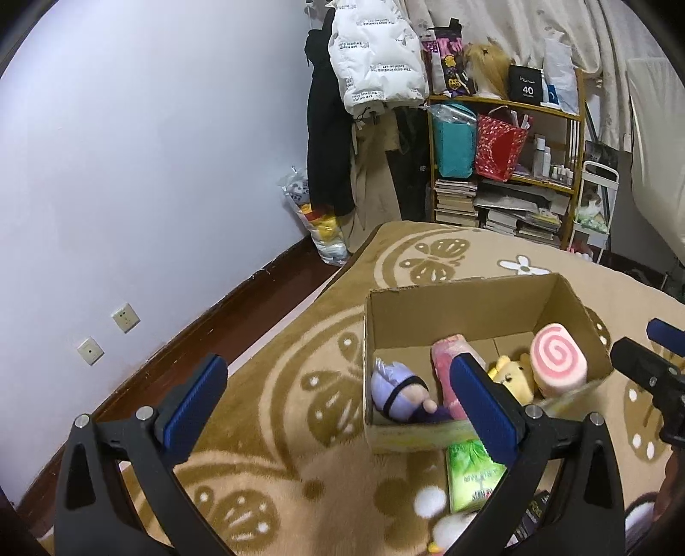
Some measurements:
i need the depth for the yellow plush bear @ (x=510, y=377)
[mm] 222
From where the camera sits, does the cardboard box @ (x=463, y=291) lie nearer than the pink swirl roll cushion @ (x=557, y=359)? nope
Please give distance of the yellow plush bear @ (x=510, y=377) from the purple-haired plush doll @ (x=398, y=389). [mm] 127
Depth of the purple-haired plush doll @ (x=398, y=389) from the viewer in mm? 219
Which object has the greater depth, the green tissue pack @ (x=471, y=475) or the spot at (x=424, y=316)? spot at (x=424, y=316)
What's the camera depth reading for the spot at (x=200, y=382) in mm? 80
